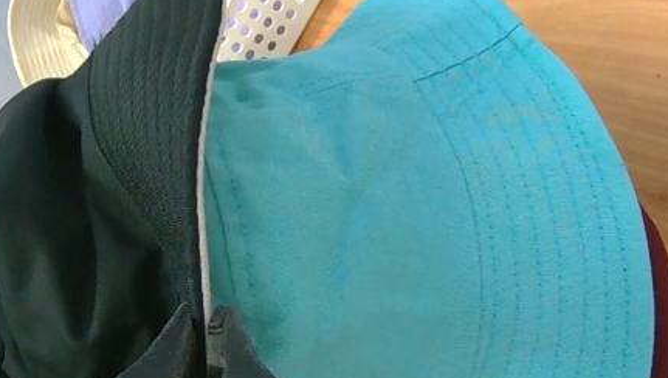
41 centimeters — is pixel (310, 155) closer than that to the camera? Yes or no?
Yes.
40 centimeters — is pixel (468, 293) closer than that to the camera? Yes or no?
Yes.
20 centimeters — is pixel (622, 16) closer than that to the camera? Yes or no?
No.
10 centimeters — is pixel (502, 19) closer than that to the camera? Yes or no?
No.
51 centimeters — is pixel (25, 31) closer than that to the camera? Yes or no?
No.
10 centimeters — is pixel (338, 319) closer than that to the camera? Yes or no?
No.
